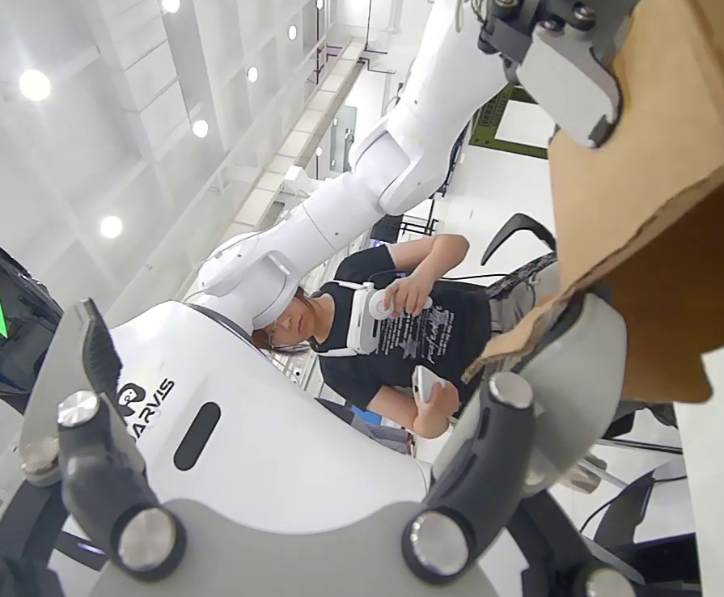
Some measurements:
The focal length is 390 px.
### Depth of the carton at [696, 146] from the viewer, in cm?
9.4cm

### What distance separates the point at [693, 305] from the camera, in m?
0.146m

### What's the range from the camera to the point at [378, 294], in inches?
32.1in

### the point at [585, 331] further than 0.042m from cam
yes

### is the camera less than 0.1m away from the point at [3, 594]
yes

